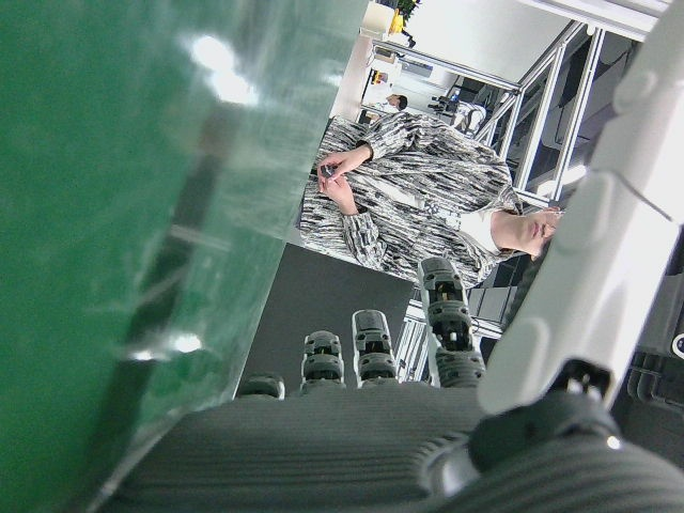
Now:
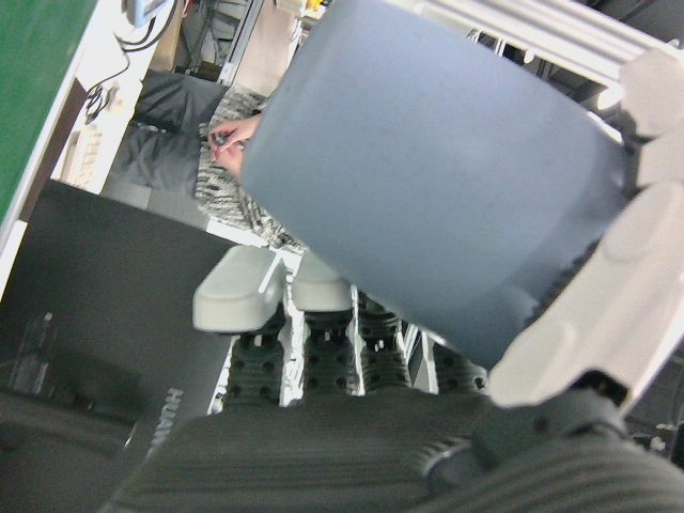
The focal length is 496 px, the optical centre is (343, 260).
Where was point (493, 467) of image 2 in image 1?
on the gripper
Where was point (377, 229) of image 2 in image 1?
out of view
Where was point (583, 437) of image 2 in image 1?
on the gripper
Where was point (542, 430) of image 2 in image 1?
on the gripper
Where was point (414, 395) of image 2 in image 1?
on the gripper
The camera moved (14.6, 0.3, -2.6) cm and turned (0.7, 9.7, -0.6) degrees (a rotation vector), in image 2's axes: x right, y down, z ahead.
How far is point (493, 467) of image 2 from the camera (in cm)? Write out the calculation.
Same point in image 1: it moves with the camera, so can't triangulate
Depth ≈ 7.8 cm
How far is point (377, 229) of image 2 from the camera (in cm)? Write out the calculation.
Same point in image 1: out of view, so can't triangulate
Depth ≈ 10.2 cm
